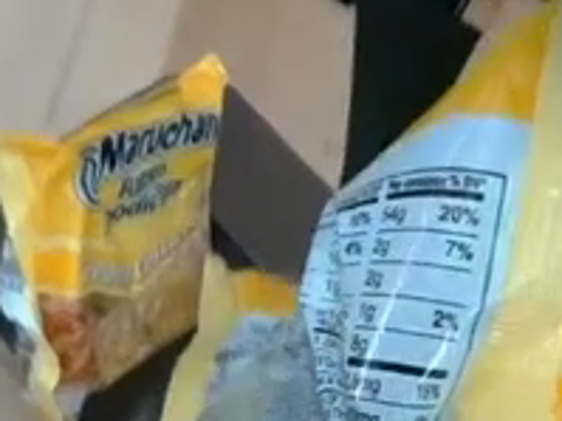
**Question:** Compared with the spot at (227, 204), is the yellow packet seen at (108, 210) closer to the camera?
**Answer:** yes

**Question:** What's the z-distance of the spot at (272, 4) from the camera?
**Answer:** 21.0 in

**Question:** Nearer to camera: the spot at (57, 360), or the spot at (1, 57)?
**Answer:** the spot at (57, 360)

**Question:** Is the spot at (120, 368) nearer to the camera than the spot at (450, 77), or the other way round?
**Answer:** the spot at (450, 77)

